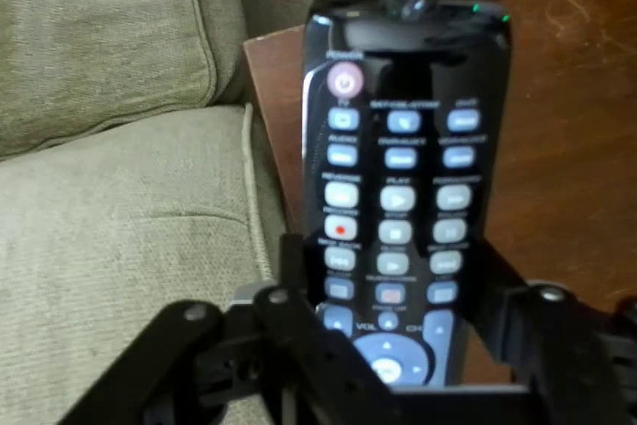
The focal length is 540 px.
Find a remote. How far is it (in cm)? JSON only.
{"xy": [408, 43], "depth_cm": 13.0}
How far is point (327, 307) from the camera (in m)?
0.158
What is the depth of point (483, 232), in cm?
15.0
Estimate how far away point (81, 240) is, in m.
0.340
